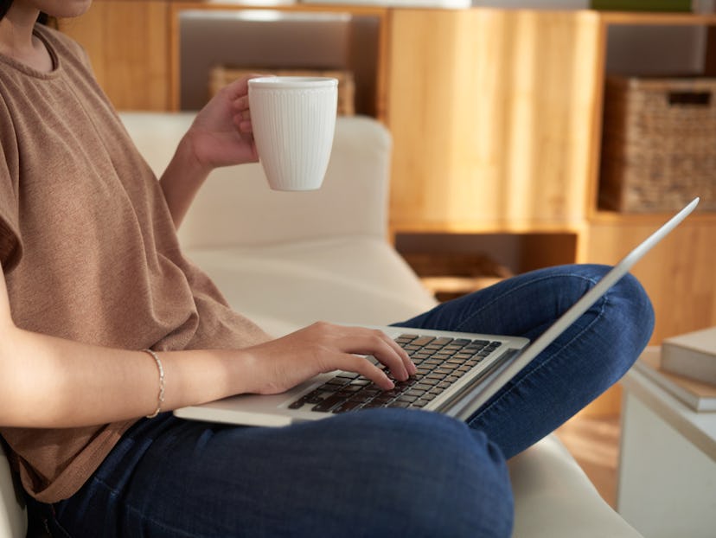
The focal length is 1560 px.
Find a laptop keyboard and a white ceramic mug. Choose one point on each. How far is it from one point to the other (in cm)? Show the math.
Laptop keyboard: pixel (410, 391), depth ~ 135.3 cm
White ceramic mug: pixel (293, 128), depth ~ 138.1 cm
Difference across the image ~ 25.3 cm
Depth difference = 138.1 - 135.3 = 2.8 cm
Straight-line distance = sqrt(difference across the image**2 + depth difference**2) = sqrt(25.3**2 + 2.8**2) = 25.5 cm
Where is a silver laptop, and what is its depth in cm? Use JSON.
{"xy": [433, 358], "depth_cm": 142.7}
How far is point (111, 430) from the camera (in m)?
1.35
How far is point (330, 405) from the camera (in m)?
1.32
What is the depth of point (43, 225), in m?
1.33
